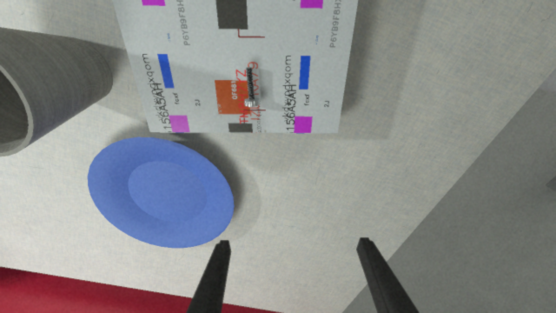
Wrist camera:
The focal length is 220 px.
Compared with the jaws, is the plate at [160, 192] on the left or the right? left
Quick one: is the bolt leftward of the tool tip? Write 1 for yes and 0 for no. 1
Which side of the fingers is the cup on, and how far over in centimeters? Round it. left by 18
With a tolerance of 5 cm, is the gripper pointed at the book? Write 1 for yes and 0 for no. 0
Relative to my gripper, is the point at [212, 109] on the left or the right? left
